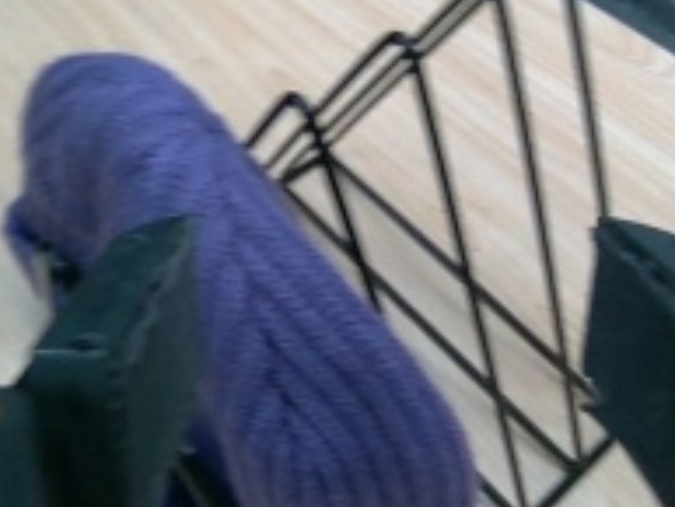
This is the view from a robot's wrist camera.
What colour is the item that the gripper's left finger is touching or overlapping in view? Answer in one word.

Purple

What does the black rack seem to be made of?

It seems to be made of metal wire.

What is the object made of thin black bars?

A wire rack

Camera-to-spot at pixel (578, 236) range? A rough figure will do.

about 37 centimetres

